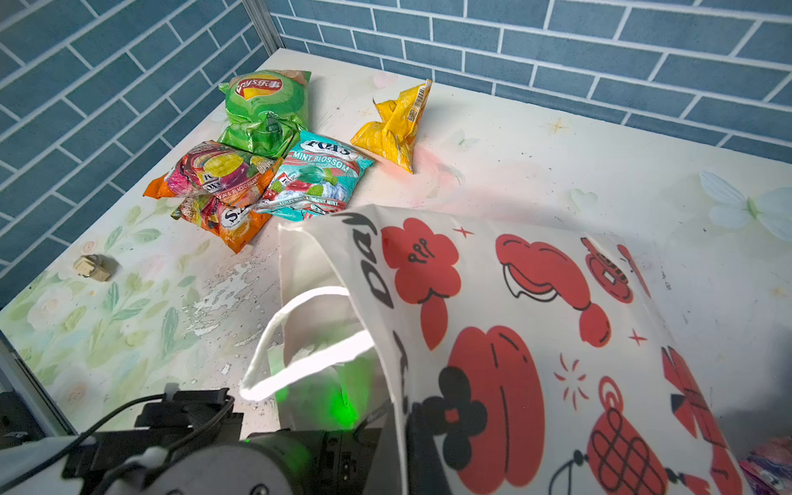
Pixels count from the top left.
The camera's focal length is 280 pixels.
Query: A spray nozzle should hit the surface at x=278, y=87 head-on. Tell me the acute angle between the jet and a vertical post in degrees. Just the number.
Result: 22
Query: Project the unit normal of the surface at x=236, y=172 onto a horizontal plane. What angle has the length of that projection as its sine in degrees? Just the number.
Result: 37
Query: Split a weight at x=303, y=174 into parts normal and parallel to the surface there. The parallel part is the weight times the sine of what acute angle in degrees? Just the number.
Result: 8
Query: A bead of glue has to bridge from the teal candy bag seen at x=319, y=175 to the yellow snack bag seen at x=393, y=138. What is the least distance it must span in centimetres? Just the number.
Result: 1.2
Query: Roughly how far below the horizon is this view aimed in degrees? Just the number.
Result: 59
